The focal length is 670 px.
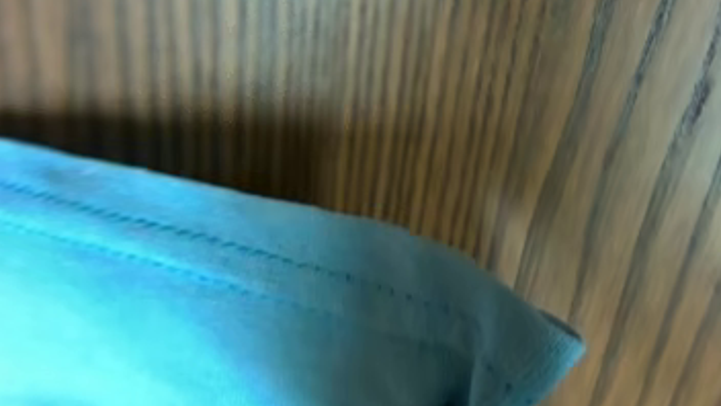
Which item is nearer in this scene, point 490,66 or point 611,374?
point 490,66

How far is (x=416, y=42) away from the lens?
126mm

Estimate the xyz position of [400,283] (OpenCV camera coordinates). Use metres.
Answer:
(0.008, 0.016, 0.135)

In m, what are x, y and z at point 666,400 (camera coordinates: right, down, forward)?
(0.075, 0.048, 0.154)

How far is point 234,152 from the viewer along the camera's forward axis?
0.469ft

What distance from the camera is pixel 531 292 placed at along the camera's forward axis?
14.6 centimetres

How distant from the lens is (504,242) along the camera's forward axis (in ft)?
0.466

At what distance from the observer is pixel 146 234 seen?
0.143 metres

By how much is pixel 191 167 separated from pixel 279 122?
0.075 ft

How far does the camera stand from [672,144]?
12.6 cm

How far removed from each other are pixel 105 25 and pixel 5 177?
0.039 metres

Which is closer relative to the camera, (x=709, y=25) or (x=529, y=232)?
(x=709, y=25)

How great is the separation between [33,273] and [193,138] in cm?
4.6

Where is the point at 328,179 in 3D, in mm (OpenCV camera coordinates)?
(-6, -5, 142)

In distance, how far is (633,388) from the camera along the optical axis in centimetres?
15.4

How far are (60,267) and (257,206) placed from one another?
0.046m

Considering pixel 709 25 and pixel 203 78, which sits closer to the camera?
pixel 709 25

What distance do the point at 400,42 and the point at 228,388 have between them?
8.2 cm

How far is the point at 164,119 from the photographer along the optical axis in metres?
0.142

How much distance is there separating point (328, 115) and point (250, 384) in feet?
0.197

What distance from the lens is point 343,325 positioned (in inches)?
5.52
